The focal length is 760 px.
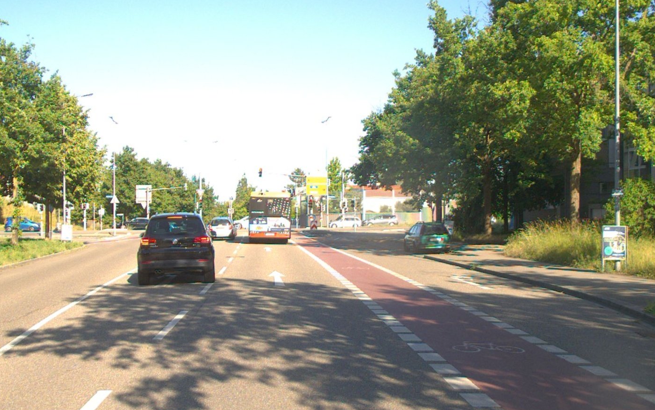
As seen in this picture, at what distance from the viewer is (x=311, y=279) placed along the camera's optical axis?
19534mm

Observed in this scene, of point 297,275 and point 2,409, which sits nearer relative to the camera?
point 2,409

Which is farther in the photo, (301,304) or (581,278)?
(581,278)

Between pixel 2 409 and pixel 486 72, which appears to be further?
pixel 486 72

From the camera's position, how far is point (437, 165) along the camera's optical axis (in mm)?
38645

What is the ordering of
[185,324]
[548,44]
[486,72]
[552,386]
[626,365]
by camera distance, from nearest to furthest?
[552,386] → [626,365] → [185,324] → [548,44] → [486,72]

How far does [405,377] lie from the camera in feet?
25.2

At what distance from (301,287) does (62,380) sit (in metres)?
10.2

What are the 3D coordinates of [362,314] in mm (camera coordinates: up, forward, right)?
(-1737, 12635, 580)

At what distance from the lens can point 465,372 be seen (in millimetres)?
7944

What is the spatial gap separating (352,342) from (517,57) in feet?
76.2

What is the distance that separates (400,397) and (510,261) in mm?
21142

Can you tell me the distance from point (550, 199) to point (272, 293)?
3468 centimetres

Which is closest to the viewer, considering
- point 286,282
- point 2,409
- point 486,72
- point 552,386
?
point 2,409

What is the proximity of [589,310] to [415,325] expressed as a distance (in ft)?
14.4

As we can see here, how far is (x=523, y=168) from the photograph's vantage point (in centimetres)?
4697

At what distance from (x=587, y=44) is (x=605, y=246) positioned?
7.80 m

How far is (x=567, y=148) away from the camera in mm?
31339

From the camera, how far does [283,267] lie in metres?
24.2

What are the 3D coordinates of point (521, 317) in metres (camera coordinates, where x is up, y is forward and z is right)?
(-1.77, 12.72, 3.22)

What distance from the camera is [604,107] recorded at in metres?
29.8

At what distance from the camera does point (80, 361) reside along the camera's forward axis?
8.42 metres

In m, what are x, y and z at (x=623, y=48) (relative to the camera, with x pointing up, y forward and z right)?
(5.51, 28.69, 10.96)
